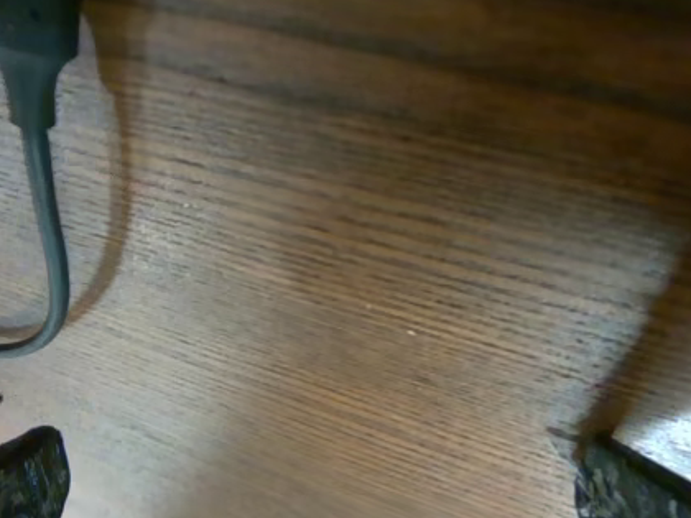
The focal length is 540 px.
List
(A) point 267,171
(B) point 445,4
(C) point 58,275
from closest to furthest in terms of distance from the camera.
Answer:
(B) point 445,4
(A) point 267,171
(C) point 58,275

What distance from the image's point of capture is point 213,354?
0.393 ft

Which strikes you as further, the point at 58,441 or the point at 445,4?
the point at 58,441

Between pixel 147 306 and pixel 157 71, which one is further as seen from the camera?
pixel 147 306

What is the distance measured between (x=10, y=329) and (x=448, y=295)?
0.416 feet

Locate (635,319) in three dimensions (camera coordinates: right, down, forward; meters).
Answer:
(0.043, 0.009, 0.080)

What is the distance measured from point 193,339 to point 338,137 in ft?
0.21

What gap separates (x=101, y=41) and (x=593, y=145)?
0.08m

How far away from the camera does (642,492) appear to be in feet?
0.25

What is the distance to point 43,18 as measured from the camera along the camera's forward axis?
2.96 inches

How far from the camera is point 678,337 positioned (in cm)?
7.9

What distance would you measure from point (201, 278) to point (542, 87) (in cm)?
7.2

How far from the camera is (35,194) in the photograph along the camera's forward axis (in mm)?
103

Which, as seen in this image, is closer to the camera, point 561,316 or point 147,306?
point 561,316

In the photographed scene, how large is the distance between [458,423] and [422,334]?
23mm

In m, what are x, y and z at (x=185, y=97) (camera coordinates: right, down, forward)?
(-0.026, -0.026, 0.086)

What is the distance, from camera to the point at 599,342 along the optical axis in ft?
0.28

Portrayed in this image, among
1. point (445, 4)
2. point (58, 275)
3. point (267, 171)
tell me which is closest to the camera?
point (445, 4)

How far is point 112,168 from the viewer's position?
10.0 cm

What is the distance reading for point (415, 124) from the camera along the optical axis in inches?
2.97

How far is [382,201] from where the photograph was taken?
0.08m

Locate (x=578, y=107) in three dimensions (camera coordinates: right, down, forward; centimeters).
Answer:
(2.9, -1.9, 6.7)

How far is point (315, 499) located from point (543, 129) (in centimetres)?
11.1
